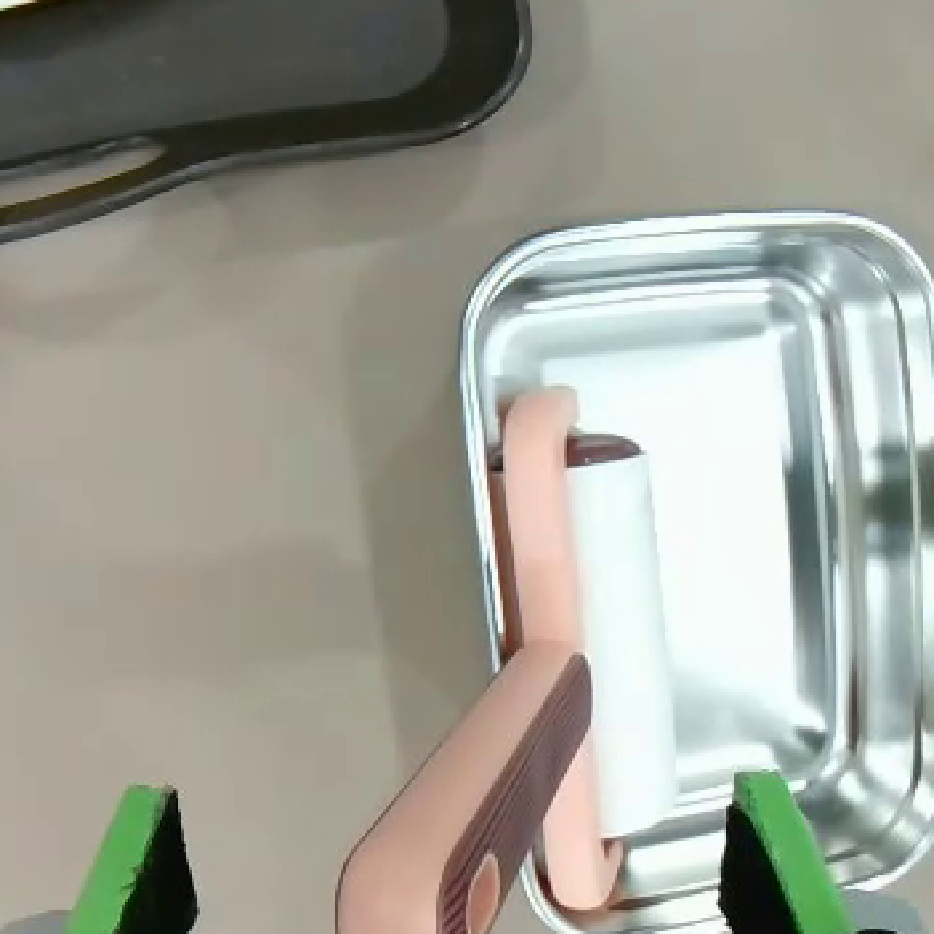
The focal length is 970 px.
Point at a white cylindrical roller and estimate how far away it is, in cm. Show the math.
Position in the image: (616, 546)
Edges: (606, 438), (643, 830)
Apparent size = √((643 - 606)² + (830 - 438)²) = 394 px
Real size ≈ 10.4 cm
Distance from the camera = focal length × real size / apparent size = 970 × 10.4 / 394 = 25.6 cm
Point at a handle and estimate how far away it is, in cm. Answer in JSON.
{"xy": [427, 879], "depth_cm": 12.8}
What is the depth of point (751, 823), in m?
0.124
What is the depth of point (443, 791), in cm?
14.7
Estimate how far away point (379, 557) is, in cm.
27.8
